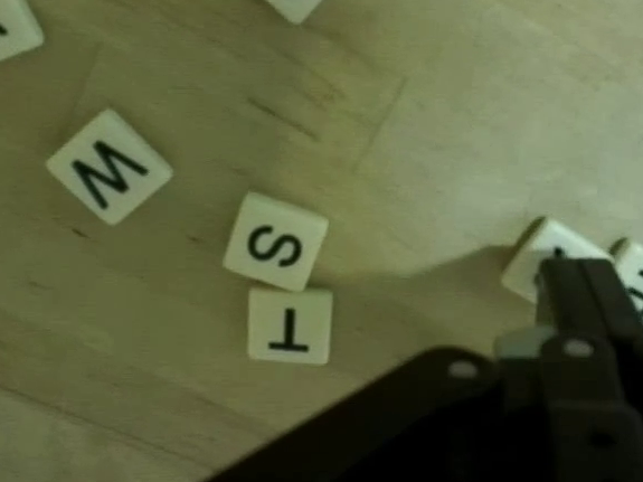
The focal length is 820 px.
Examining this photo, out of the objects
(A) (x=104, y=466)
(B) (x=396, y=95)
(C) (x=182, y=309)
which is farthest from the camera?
(A) (x=104, y=466)

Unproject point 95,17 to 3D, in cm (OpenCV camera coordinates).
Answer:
(-4.3, -4.4, 16.6)

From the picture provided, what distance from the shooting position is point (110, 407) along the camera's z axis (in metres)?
0.209

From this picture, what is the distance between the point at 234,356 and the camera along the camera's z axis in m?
0.199

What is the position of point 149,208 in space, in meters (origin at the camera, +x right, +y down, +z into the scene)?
(-0.037, -0.007, 0.183)

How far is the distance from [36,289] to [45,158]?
3.3 centimetres

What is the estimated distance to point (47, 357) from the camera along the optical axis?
0.204 m

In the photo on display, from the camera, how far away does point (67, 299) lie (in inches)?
7.72

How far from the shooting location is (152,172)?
0.175 m

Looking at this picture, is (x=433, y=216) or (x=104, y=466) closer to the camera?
(x=433, y=216)

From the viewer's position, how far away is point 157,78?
170 millimetres

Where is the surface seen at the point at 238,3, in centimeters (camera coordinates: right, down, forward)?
(-1.6, -4.6, 16.1)

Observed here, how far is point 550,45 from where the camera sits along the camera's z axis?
0.158 meters

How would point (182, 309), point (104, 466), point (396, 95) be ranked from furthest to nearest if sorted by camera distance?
point (104, 466) > point (182, 309) > point (396, 95)

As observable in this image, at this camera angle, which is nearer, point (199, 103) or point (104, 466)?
point (199, 103)

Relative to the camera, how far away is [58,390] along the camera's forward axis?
0.208 m

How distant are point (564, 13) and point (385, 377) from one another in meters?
0.082

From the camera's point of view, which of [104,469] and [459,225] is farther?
[104,469]

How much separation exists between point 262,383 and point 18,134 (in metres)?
0.077

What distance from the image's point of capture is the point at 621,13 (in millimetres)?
153

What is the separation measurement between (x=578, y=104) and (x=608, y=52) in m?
0.012

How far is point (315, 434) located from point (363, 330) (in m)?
0.086
